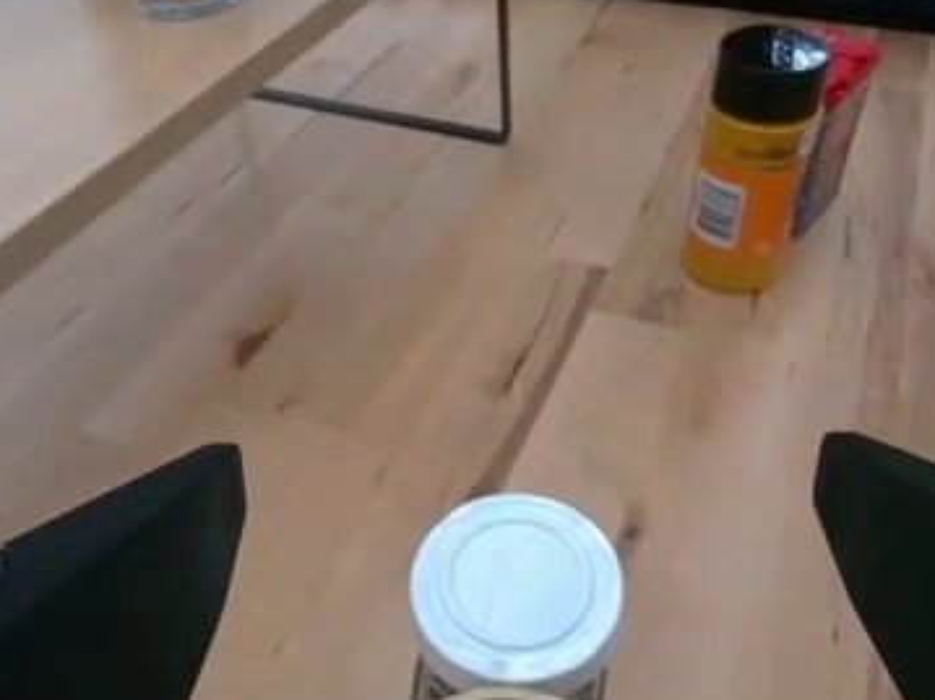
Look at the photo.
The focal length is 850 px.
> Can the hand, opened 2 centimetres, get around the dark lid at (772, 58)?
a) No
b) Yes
a)
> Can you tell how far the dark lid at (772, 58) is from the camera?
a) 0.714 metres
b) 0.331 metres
b)
